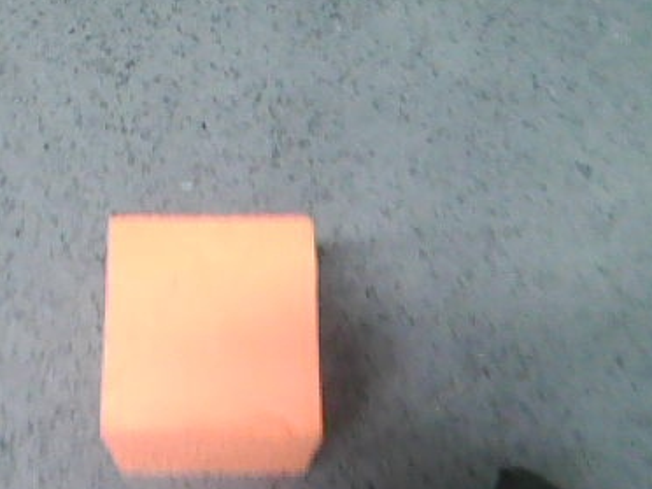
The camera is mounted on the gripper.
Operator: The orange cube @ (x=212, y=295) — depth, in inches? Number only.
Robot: 9.4
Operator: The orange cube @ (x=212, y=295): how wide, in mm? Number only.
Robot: 58
